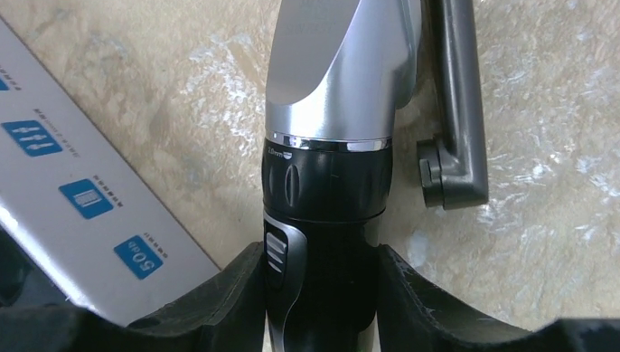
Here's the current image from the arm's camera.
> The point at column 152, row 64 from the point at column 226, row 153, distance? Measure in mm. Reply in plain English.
The point at column 226, row 153 lies at a distance from the point at column 152, row 64 of about 48 mm.
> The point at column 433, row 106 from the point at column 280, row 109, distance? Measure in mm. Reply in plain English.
The point at column 280, row 109 lies at a distance from the point at column 433, row 106 of about 65 mm.
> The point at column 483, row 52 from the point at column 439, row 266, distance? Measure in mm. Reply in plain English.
The point at column 439, row 266 lies at a distance from the point at column 483, row 52 of about 84 mm.
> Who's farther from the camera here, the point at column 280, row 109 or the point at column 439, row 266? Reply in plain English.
Looking at the point at column 280, row 109 and the point at column 439, row 266, the one further back is the point at column 439, row 266.
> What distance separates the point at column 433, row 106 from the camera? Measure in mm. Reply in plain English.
The z-distance from the camera to the point at column 433, row 106 is 143 mm.
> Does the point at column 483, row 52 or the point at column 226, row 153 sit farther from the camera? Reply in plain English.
As for the point at column 483, row 52 and the point at column 226, row 153, the farther away is the point at column 226, row 153.
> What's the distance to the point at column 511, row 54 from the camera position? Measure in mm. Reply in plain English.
The distance between the lens and the point at column 511, row 54 is 134 mm.
